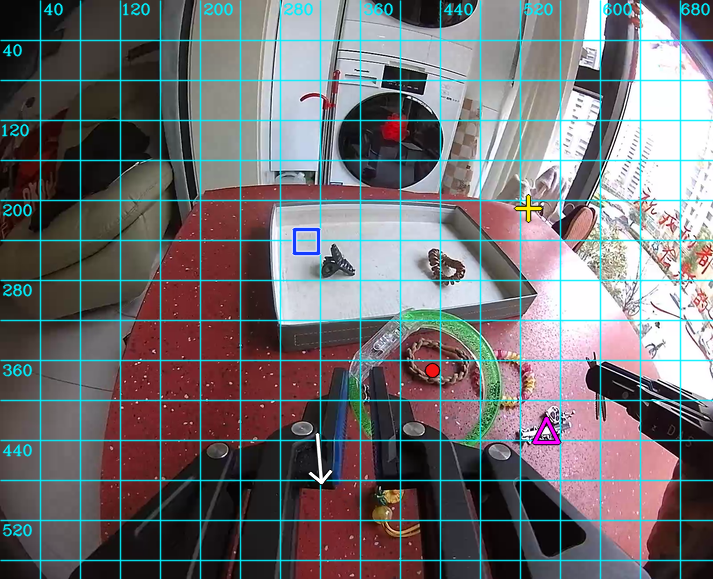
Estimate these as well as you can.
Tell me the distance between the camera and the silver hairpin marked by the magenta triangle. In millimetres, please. 193
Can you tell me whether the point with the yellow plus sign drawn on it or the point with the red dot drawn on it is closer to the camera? point with the red dot drawn on it
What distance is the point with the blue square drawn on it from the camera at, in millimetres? 345
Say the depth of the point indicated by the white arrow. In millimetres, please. 61
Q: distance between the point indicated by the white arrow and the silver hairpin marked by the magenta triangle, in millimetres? 237
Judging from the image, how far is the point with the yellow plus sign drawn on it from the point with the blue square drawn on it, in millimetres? 842
